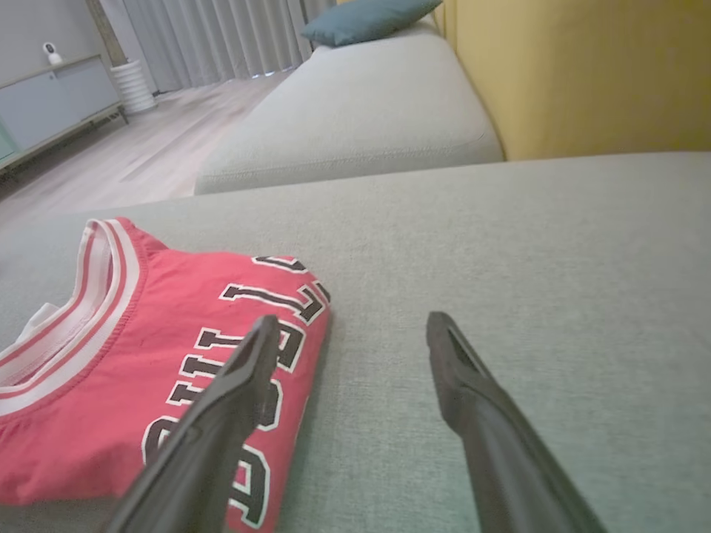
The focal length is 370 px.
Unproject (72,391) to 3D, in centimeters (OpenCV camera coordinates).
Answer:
(-15.4, 6.8, 18.7)

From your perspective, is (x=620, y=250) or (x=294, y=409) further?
(x=620, y=250)

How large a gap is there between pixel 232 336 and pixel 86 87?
3170mm

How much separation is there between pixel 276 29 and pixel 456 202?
12.256ft

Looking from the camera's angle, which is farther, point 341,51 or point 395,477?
point 341,51

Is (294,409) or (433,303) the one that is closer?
(294,409)

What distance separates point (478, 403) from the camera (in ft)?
0.246

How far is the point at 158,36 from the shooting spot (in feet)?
11.478

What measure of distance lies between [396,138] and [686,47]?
1.203ft

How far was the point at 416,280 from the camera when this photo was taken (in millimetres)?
261

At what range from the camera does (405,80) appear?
836mm

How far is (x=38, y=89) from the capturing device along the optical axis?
2151 millimetres

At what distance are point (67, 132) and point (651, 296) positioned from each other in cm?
307.0

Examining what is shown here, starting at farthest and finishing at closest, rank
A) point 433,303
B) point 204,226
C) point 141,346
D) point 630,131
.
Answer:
1. point 630,131
2. point 204,226
3. point 433,303
4. point 141,346

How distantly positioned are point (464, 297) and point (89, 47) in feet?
12.802

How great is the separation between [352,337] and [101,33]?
3.761m

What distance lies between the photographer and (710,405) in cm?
16.7

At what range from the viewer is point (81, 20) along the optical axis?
2.839m

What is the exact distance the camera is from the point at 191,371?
0.595 feet

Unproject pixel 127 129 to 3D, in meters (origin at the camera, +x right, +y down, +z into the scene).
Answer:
(-1.681, -1.008, 2.707)

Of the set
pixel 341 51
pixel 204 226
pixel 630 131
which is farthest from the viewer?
pixel 341 51

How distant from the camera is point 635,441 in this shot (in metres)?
0.161

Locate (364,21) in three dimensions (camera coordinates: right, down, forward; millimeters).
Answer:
(32, -953, 1482)
